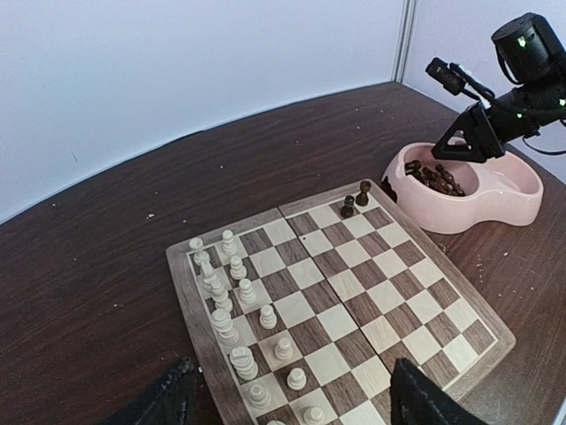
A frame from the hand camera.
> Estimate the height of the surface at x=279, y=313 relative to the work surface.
It's 2.5 cm up.
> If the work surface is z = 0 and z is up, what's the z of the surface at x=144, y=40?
It's 19.6 cm up.
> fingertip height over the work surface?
The drop is 17.5 cm.
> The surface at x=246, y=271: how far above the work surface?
Its height is 2.5 cm.
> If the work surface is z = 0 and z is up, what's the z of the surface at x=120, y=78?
Its height is 14.3 cm.
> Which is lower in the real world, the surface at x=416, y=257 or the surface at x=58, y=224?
The surface at x=58, y=224 is lower.
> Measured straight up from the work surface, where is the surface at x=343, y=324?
It's 2.5 cm up.
